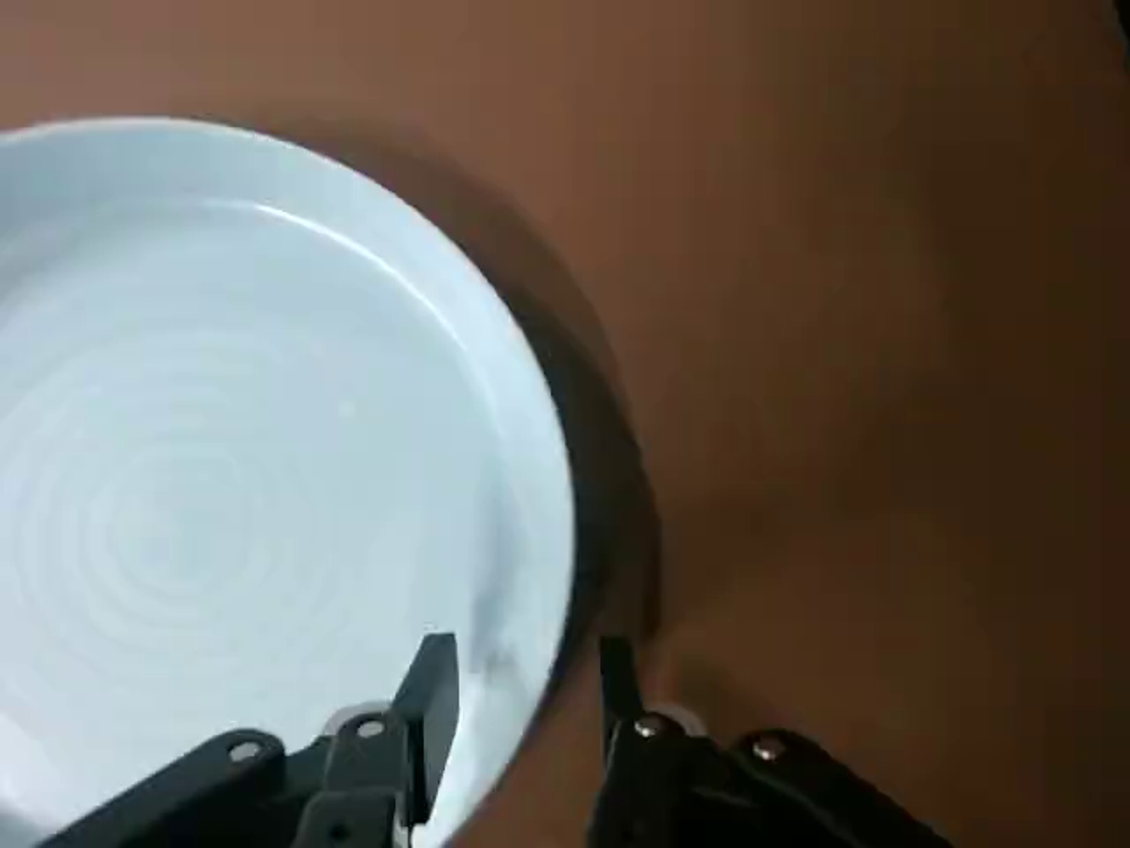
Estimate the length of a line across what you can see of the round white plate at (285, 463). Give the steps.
True span ≈ 14.0 cm
Edges: (286, 143), (286, 742)
Span in the image = 742 - 143 = 599 px
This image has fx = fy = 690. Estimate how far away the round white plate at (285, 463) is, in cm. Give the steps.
Depth = focal length * true span / span in the image = 690 * 14.0 / 599 = 16.1 cm
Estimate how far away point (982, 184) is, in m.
0.193
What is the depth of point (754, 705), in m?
0.174
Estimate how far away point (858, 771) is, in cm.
17.7
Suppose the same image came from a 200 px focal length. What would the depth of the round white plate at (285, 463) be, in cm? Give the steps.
Depth = focal length * true span / span in the image = 200 * 14.0 / 599 = 4.7 cm
